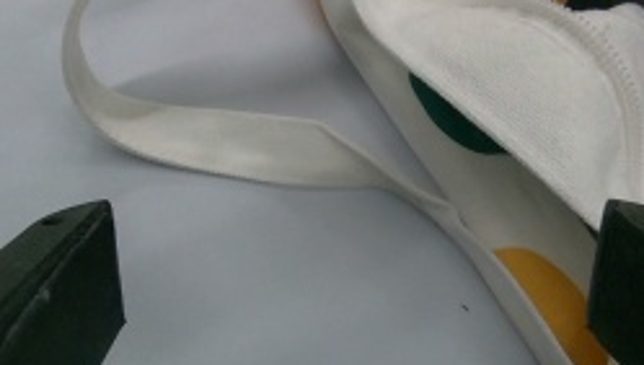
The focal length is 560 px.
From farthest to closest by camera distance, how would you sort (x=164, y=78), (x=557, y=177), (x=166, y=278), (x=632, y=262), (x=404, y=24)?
(x=164, y=78)
(x=166, y=278)
(x=404, y=24)
(x=557, y=177)
(x=632, y=262)

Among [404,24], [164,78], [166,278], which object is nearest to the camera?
[404,24]

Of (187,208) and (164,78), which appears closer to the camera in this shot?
(187,208)

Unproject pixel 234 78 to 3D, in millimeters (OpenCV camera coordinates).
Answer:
(-34, -40, 218)

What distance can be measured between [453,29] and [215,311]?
108 mm

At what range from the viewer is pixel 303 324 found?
177 millimetres

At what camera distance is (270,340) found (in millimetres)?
173

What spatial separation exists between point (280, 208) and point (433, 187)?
57 millimetres

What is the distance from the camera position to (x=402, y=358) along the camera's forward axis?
178 mm

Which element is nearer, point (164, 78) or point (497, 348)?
point (497, 348)

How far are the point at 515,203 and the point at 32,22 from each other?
19.4 centimetres

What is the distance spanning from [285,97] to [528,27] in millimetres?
109

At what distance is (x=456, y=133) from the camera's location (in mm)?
196

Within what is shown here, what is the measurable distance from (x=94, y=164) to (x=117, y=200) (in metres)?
0.017

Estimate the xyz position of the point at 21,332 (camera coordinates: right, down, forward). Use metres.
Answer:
(-0.034, 0.017, 0.062)

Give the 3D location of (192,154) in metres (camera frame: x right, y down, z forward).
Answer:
(-0.045, -0.010, 0.194)

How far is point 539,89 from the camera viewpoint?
12.0 cm

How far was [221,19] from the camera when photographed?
0.231 meters

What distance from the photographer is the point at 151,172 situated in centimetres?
19.3

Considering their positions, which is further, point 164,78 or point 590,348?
point 164,78

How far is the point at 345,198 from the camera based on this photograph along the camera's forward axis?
20.1 cm

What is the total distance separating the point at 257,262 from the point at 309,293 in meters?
0.020

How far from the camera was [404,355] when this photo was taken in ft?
0.584
